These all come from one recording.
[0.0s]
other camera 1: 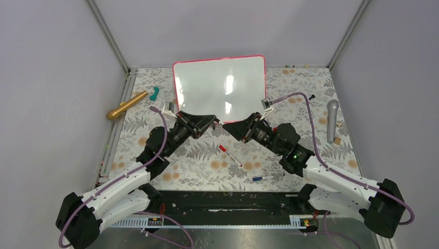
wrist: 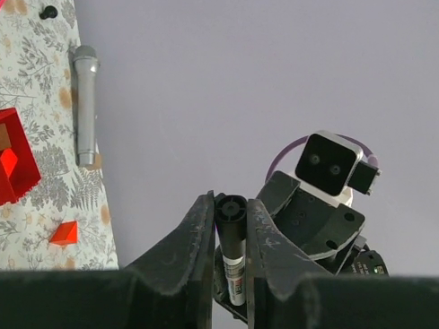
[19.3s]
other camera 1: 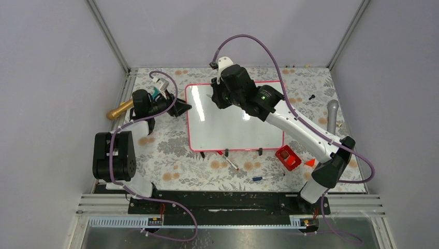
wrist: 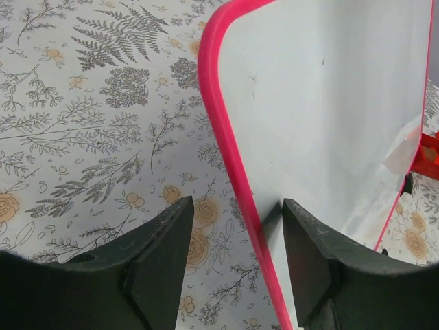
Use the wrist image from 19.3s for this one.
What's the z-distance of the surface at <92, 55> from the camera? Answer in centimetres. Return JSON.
{"value_cm": 36}
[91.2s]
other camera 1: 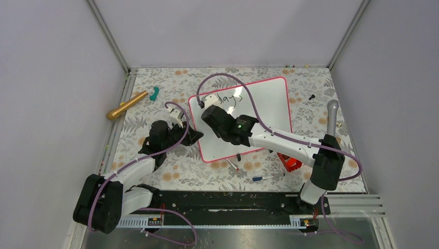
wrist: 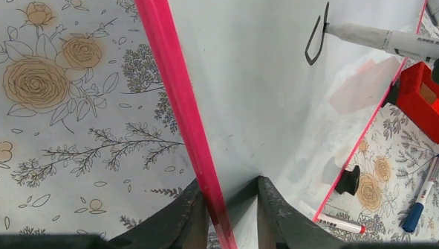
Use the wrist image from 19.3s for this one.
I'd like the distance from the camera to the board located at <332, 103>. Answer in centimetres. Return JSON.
{"value_cm": 17}
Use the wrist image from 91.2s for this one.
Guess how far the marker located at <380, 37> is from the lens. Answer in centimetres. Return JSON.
{"value_cm": 14}
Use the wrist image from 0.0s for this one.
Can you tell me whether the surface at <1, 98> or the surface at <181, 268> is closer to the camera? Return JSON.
{"value": "surface at <181, 268>"}
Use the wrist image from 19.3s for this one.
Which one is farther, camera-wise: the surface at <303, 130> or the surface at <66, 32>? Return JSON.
{"value": "surface at <66, 32>"}
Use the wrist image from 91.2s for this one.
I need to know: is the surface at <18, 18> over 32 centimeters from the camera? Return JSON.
{"value": false}
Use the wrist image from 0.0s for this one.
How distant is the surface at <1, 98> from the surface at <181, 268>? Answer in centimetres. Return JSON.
{"value_cm": 52}
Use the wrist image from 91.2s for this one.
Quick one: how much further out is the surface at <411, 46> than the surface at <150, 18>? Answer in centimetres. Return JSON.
{"value_cm": 6}
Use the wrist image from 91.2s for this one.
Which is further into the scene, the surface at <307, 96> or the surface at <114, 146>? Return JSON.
{"value": "surface at <114, 146>"}
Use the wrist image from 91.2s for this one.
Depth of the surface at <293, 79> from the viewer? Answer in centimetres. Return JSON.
{"value_cm": 14}
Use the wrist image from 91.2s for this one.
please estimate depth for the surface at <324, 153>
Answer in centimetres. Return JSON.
{"value_cm": 23}
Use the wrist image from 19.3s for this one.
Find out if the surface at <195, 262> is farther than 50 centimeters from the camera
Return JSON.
{"value": false}
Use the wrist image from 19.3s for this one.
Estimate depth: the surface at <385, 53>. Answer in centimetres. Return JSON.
{"value_cm": 23}
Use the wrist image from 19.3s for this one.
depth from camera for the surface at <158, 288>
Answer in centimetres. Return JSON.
{"value_cm": 9}
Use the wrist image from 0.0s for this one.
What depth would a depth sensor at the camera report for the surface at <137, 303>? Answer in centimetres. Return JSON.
{"value_cm": 4}
